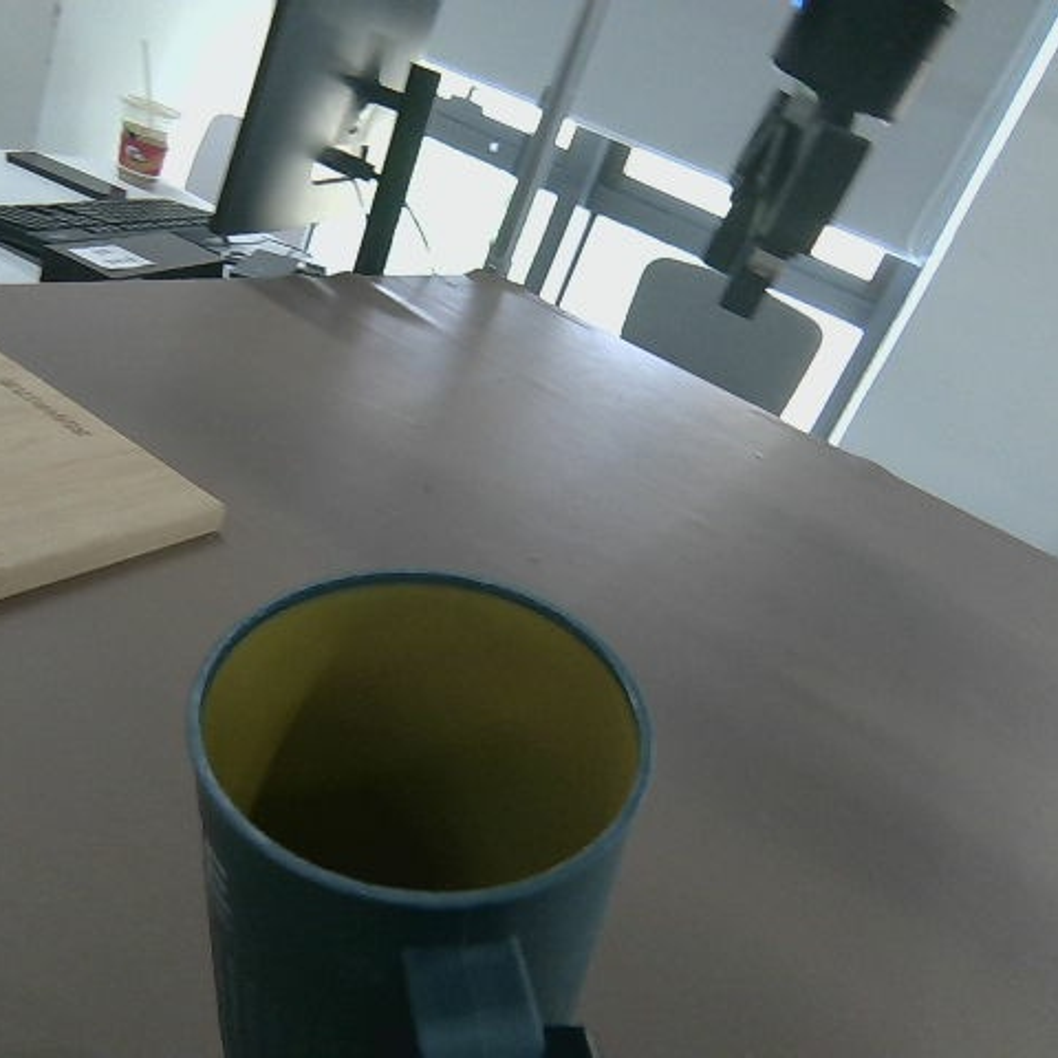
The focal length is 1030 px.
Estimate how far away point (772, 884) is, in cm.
46.1
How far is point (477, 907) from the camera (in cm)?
13.0
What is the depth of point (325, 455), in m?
0.70
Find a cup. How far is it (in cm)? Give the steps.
Position in the image: (148, 122)
Endpoints: (127, 178), (152, 100)
Span in pixels = √((152 − 127)² + (178 − 100)²) = 82 px
Actual span ≈ 12.7 cm
Depth = focal length × actual span ÷ span in pixels = 1030 × 12.7 ÷ 82 = 159.5 cm
